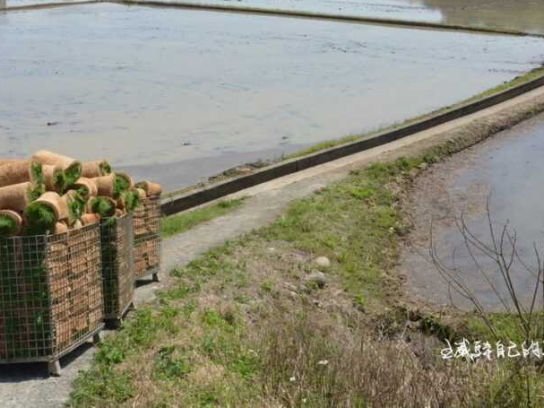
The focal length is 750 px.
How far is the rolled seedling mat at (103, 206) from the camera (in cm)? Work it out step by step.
Edge pixels: (88, 206), (115, 206)
Real span: about 22.9 cm
Span in pixels = 115 - 88 = 27 px
Distance from the camera = focal length * real span / span in pixels = 750 * 22.9 / 27 = 636.1 cm
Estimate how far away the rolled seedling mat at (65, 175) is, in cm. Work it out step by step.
Edge pixels: (64, 160), (64, 193)
Real span: about 27.7 cm
Span in pixels = 193 - 160 = 33 px
Distance from the camera = focal length * real span / span in pixels = 750 * 27.7 / 33 = 629.5 cm
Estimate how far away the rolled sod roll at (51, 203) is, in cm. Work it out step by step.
Edge pixels: (37, 197), (67, 217)
Real span: about 26.7 cm
Span in pixels = sqrt((67 - 37)^2 + (217 - 197)^2) = 36 px
Distance from the camera = focal length * real span / span in pixels = 750 * 26.7 / 36 = 556.2 cm
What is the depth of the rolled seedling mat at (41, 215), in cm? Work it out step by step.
Edge pixels: (23, 217), (58, 217)
Real span: about 24.9 cm
Span in pixels = 58 - 23 = 35 px
Distance from the camera = focal length * real span / span in pixels = 750 * 24.9 / 35 = 533.6 cm
